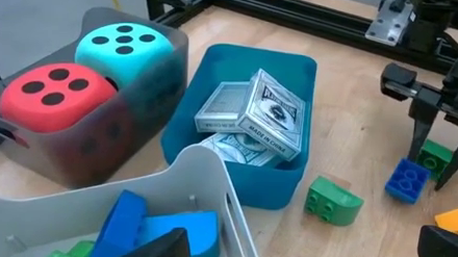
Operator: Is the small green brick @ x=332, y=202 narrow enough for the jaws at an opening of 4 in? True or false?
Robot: true
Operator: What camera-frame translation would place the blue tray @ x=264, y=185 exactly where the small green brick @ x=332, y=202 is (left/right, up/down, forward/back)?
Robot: 2.4 in right / 0.6 in down / 0.3 in forward
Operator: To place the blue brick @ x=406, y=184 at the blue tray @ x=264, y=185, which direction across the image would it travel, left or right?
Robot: left
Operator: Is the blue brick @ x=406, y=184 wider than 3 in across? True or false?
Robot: false
